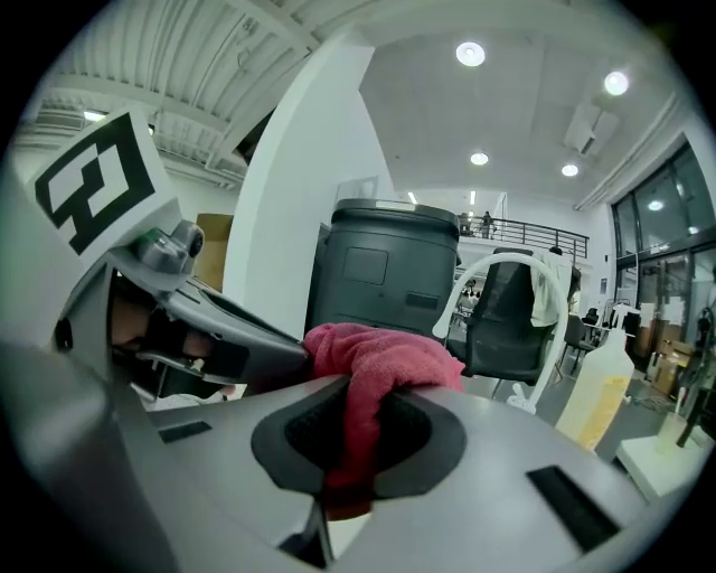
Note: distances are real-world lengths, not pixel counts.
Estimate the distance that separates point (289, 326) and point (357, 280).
approx. 30 cm
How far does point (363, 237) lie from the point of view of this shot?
approx. 61 cm
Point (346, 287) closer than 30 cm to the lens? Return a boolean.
false
